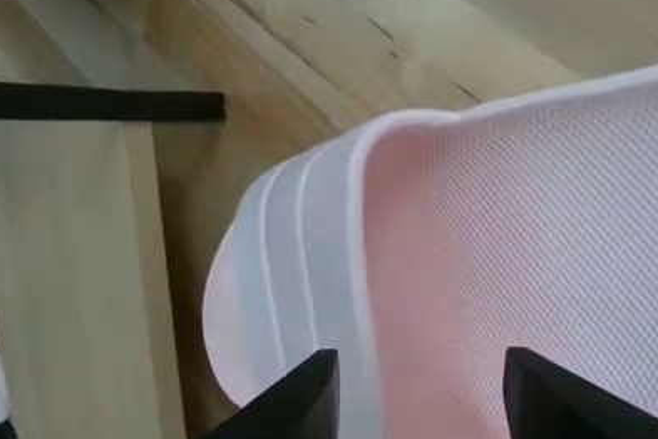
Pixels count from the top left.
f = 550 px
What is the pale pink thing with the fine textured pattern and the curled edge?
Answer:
It looks like a soft, mesh-like fabric item with a raised rim, though I can't tell exactly what it's for.
With 0.017 metres more along my pointing direction, would I still be short of the spot at 635,262?
Answer:
yes
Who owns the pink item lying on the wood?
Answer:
I can't tell who owns it from the photo.
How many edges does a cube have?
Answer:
A cube has twelve edges.
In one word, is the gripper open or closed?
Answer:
Open
Should the TCP slide left or right to align with the spot at 635,262?
Answer:
right
